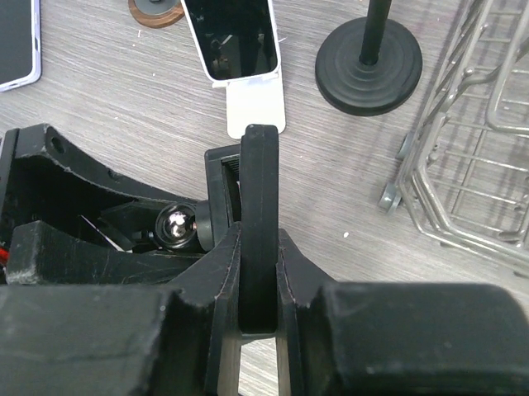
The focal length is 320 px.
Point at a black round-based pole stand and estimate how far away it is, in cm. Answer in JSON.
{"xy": [369, 59], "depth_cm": 32.5}
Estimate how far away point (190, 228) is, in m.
0.17
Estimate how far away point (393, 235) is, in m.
0.32
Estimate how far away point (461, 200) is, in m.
0.31
